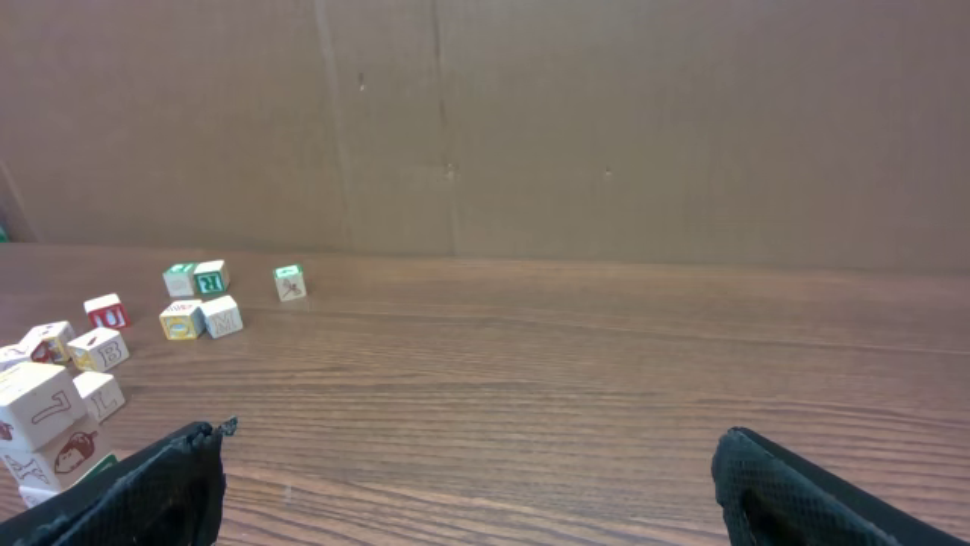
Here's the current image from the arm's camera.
Q: What's the horizontal offset of the turtle drawing at (76, 454) from the tool tip in this view?
A: 24.7 cm to the left, approximately.
Q: What's the horizontal offset of the pale cube at (41, 404) from the tool tip in this view?
A: 24.8 cm to the left, approximately.
Q: Estimate depth: the pale cube at (41, 404).
A: 27.4 cm or so.
Q: In the wrist camera image, does the gripper need to move up or down to point straight at the turtle drawing at (76, 454)?
A: Down.
Q: Along the gripper's pointing direction, would the turtle drawing at (76, 454) lie beyond a 20 cm advance? True or false?
A: false
